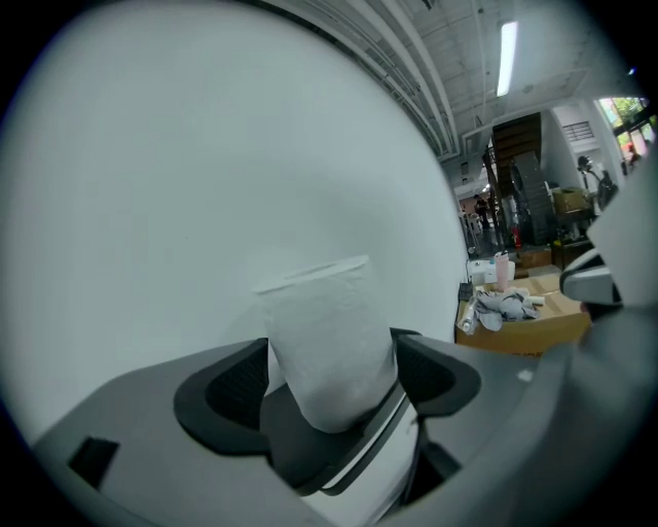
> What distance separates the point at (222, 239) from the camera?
11.8 cm
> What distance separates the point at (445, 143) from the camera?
197.2 cm
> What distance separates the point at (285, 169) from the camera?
16.7 cm
